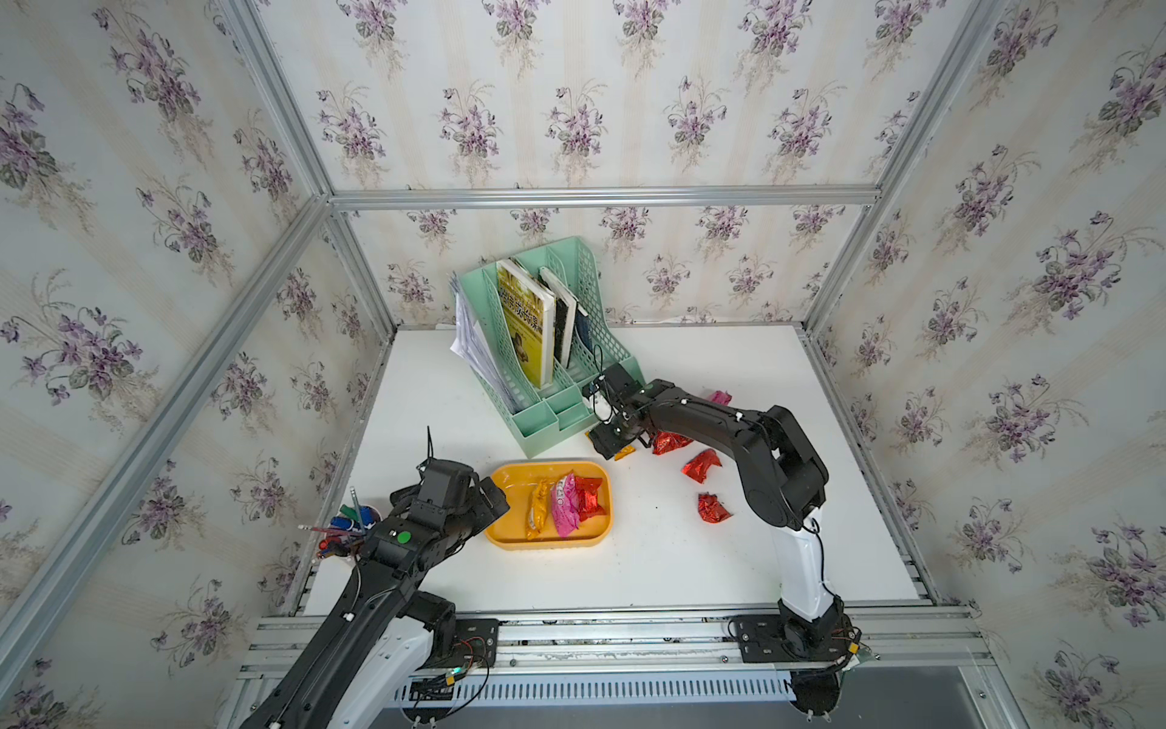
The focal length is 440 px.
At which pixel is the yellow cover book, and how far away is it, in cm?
(530, 308), 94.6 cm
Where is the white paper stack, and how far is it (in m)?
(467, 342), 0.796 m
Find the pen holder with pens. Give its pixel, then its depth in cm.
(353, 520), 78.2 cm
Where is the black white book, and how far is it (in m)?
(565, 302), 0.982 m
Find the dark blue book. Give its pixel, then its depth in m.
(584, 331), 1.058 m
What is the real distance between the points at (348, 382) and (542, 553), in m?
0.633
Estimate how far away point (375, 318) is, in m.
1.202
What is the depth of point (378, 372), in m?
1.189
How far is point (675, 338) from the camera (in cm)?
125.5
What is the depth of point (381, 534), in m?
0.539
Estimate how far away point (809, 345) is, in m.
1.247
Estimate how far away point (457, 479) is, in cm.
61.3
